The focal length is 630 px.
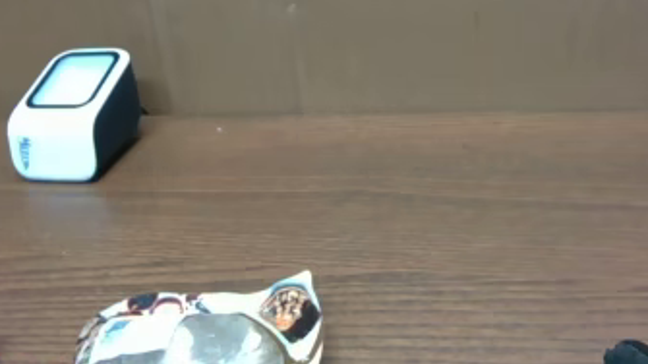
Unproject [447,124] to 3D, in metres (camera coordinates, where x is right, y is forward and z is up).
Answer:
(0.116, 0.594, 0.055)

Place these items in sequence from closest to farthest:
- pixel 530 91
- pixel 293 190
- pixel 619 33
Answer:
pixel 293 190 < pixel 619 33 < pixel 530 91

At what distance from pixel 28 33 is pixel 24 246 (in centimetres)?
31.1

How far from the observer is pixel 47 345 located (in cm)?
37.9

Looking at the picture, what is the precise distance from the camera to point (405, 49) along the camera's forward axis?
59.9 centimetres

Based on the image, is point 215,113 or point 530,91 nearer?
point 530,91

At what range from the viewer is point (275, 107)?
65.9 cm

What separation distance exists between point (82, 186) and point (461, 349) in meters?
0.366

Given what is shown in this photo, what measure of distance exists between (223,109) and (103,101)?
0.151 m

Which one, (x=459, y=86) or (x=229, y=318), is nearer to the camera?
(x=229, y=318)

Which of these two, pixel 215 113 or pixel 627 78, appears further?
pixel 215 113

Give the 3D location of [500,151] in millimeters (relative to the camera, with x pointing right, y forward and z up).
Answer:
(149, 538, 26)

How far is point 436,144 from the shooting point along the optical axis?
564mm

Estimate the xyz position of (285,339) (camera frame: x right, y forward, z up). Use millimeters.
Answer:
(-19, 317, -78)

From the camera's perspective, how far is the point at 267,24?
2.016 ft

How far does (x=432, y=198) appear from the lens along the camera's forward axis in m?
0.486

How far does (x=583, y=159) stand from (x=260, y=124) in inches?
11.91

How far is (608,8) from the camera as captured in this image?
54.5 centimetres

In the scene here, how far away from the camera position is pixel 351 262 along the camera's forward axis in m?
0.424

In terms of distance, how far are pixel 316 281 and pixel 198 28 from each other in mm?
337

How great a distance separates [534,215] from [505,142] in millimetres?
119

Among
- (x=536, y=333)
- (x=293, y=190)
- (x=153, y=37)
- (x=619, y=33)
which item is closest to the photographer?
(x=536, y=333)

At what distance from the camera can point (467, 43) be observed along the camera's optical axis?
585 mm
